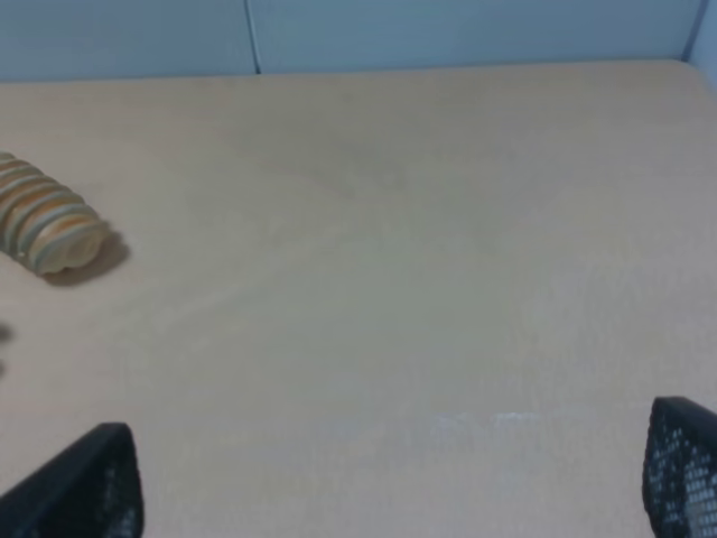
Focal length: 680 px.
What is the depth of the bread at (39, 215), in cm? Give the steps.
Physical size ≈ 6.1 cm
Endpoints: (12, 258), (60, 184)
Size in the image = √((60 − 12)² + (258 − 184)²) = 88 px
Depth = focal length × physical size / size in the image = 680 × 6.1 / 88 = 47.1 cm
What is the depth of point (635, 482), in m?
0.382
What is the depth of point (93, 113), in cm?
63.8
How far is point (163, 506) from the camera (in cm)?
37.2
